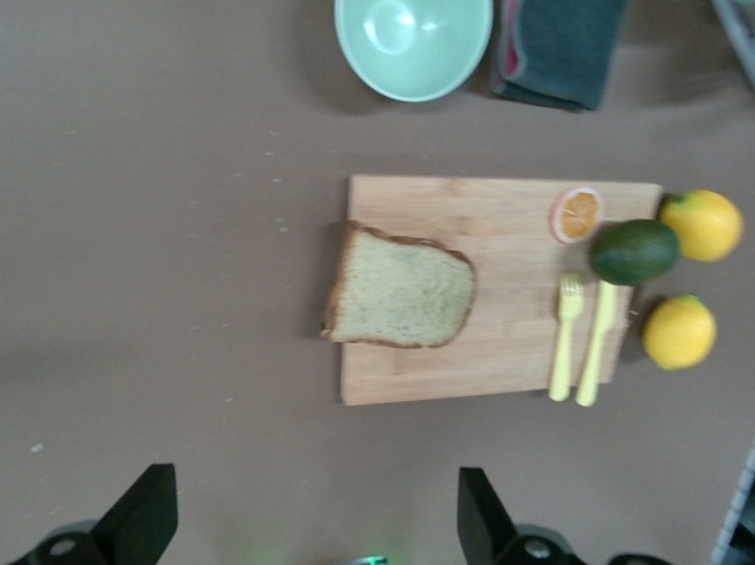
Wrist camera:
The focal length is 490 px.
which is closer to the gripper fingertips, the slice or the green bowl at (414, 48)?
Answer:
the slice
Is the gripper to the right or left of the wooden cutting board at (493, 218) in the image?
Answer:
left
